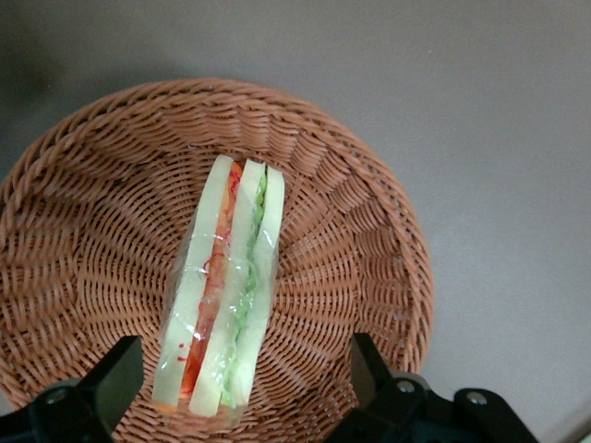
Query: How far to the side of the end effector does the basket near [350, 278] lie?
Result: 5.3 centimeters right.
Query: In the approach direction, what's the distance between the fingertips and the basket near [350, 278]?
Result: 11.2 centimeters.
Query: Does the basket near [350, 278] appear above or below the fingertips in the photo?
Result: Above.
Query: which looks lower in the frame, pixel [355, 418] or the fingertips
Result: Pixel [355, 418].
